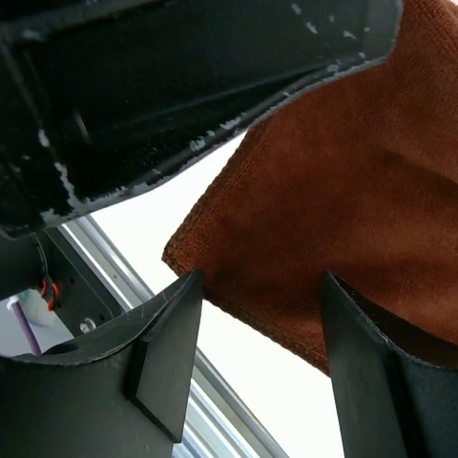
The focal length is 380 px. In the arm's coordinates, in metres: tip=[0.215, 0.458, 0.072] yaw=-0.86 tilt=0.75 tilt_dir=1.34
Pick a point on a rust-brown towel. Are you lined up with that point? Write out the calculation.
Rust-brown towel: pixel (405, 178)
Spot straight below the gripper: (274, 269)
Gap right in the image ≈ 0.045 m
Gap up in the image ≈ 0.039 m
Image right, in the arm's axes = (cos(yaw), sin(yaw)) = (cos(-0.86), sin(-0.86)) = (0.652, -0.758)
Image up, in the arm's axes = (-sin(yaw), cos(yaw)) = (0.758, 0.652)
Move = gap right × image right + gap up × image up = 0.045 × (0.652, -0.758) + 0.039 × (0.758, 0.652) = (0.059, -0.009) m
Goal = tip + move = (0.215, 0.458) + (0.059, -0.009) = (0.274, 0.449) m
Distance to move = √(0.059² + (-0.009)²) = 0.060 m
Lined up (within 0.02 m)? 0.060 ≥ 0.02, so no
